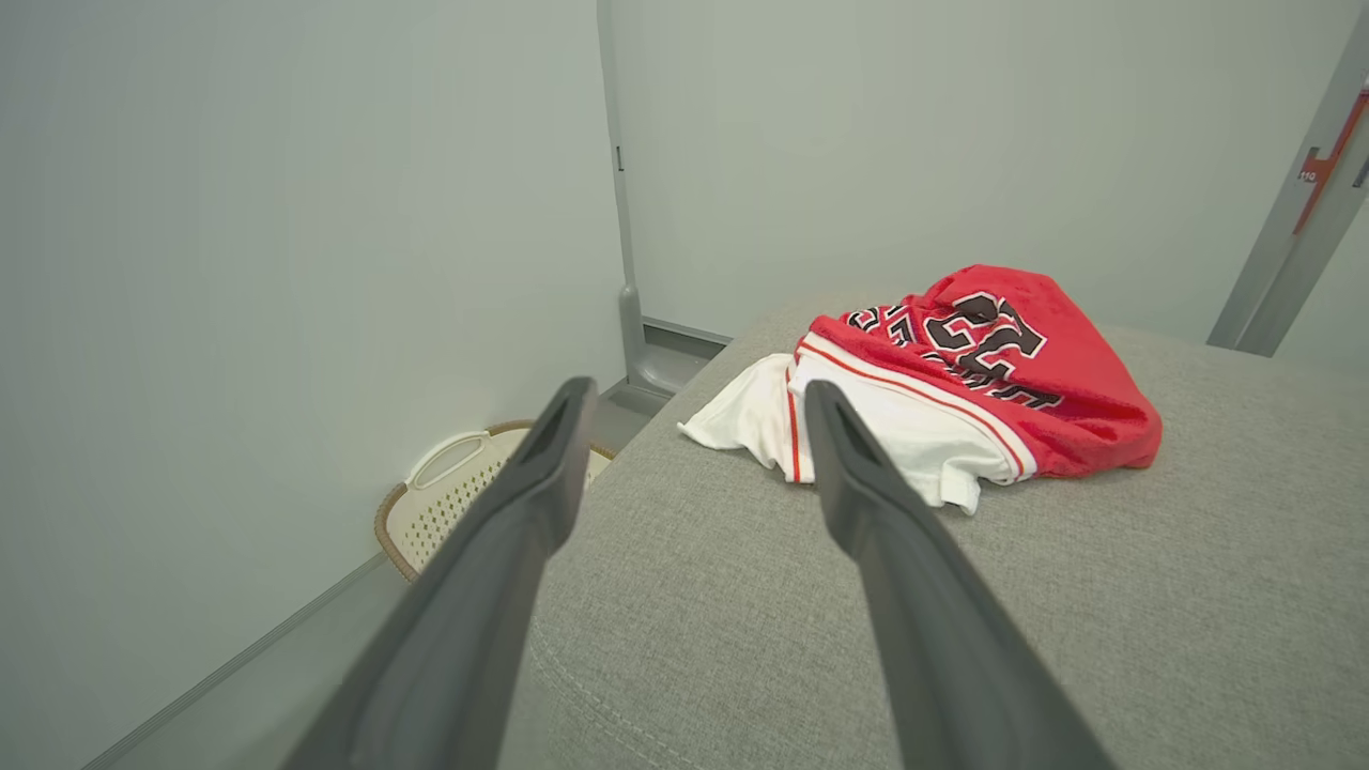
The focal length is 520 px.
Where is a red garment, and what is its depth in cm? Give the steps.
Position in the image: (990, 338)
Edge pixels: (916, 295), (1154, 455)
Size in pixels = sqrt((1154 - 916)**2 + (455 - 295)**2) = 287 px
Real size ~ 19.5 cm
Depth = focal length * real size / size in pixels = 520 * 19.5 / 287 = 35.3 cm
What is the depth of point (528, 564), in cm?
7.3
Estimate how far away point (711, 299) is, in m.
1.060
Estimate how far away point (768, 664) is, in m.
0.238
